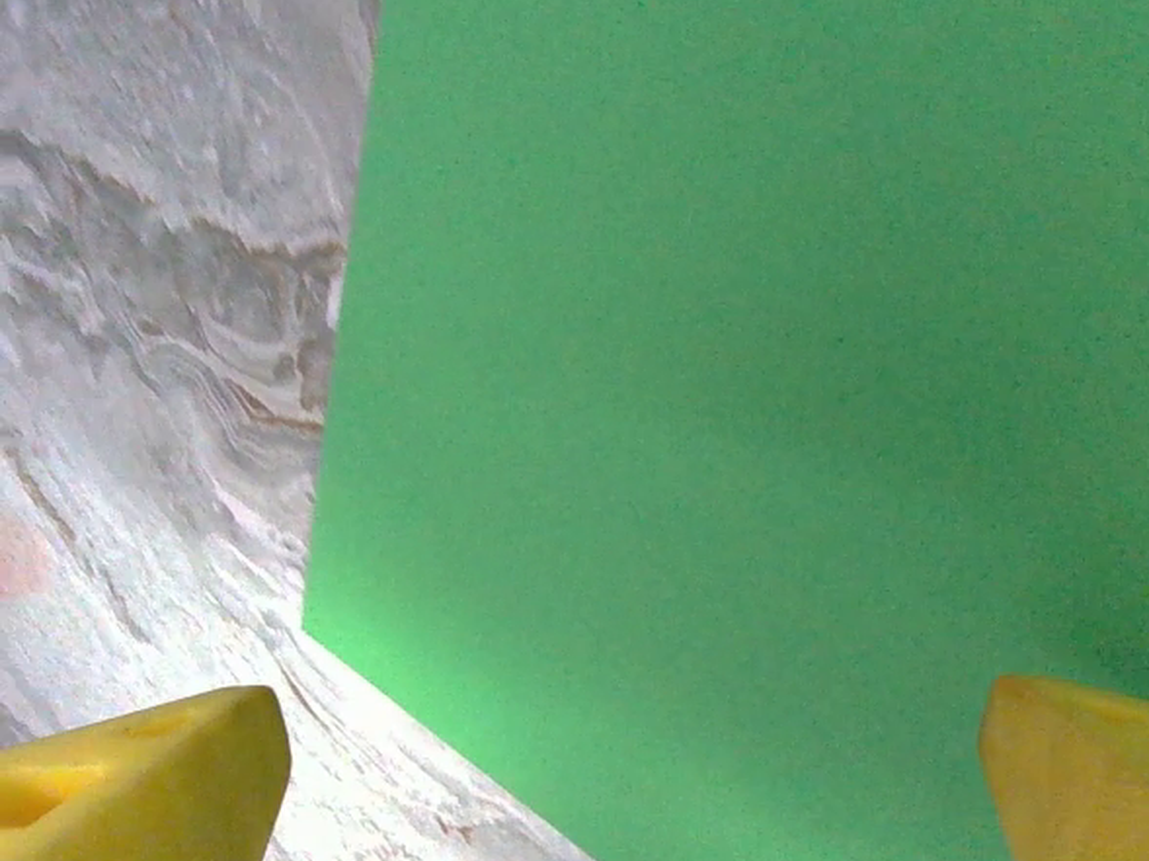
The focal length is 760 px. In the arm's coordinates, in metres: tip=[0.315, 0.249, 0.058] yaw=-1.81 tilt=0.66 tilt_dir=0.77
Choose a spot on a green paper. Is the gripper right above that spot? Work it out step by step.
Green paper: at (791, 395)
Spot straight below the gripper: (772, 615)
Error right in the picture: about 0.003 m
Error up in the picture: about 0.037 m
Picture right, in the arm's axes = (cos(yaw), sin(yaw)) = (cos(-1.81), sin(-1.81)) = (-0.237, -0.972)
Picture up, in the arm's axes = (-sin(yaw), cos(yaw)) = (0.972, -0.237)
Move = error right * picture right + error up * picture up = 0.003 * (-0.237, -0.972) + 0.037 * (0.972, -0.237) = (0.035, -0.012) m
Goal = tip + move = (0.315, 0.249) + (0.035, -0.012) = (0.350, 0.237) m
Length of the move = sqrt(0.035^2 + (-0.012)^2) = 0.037 m
Lined up (within 0.02 m)? 0.037 >= 0.02, so no
